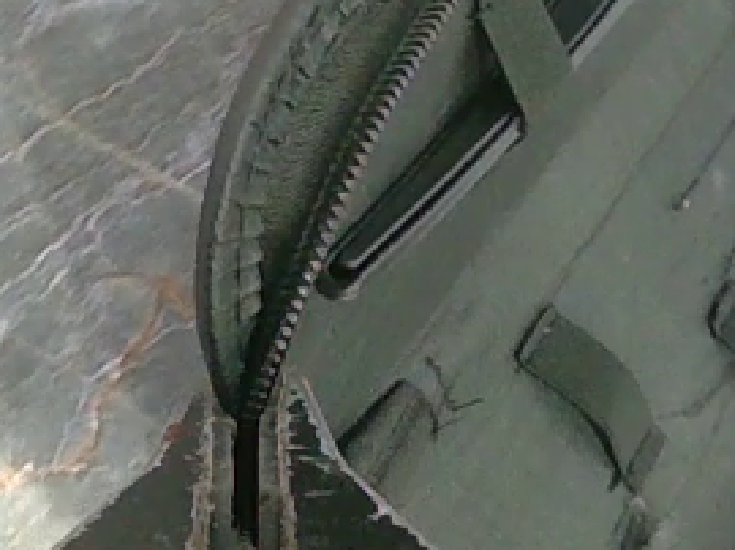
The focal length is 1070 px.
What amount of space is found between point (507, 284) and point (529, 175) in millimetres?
23

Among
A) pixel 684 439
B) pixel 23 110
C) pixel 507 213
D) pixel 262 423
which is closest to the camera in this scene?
pixel 262 423

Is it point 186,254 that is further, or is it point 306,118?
point 186,254

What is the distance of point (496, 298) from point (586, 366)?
30mm

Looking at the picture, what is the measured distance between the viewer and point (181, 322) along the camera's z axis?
20.6 centimetres

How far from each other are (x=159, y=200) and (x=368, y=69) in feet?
0.229

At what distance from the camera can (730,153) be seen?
0.885ft

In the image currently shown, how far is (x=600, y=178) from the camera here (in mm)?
238

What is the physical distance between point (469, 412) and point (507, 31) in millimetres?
76

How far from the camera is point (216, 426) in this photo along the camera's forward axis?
0.121 meters

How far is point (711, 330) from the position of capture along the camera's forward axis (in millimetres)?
261

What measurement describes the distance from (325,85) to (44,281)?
77 mm

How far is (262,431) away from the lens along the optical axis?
0.121m

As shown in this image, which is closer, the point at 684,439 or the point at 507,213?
the point at 507,213

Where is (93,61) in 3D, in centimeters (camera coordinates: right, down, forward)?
(-5.1, -4.0, 19.6)

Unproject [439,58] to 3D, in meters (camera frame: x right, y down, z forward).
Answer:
(0.011, -0.034, 0.170)

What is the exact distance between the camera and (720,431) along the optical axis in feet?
0.865

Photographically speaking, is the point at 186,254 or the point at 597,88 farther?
the point at 597,88

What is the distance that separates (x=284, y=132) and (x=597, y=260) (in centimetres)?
11.9

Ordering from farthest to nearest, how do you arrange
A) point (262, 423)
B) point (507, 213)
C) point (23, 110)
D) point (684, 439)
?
point (684, 439), point (507, 213), point (23, 110), point (262, 423)

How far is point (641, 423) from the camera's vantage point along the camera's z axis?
0.245m

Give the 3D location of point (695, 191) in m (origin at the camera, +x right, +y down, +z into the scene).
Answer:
(0.077, -0.020, 0.261)

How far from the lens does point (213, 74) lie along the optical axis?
0.210 metres
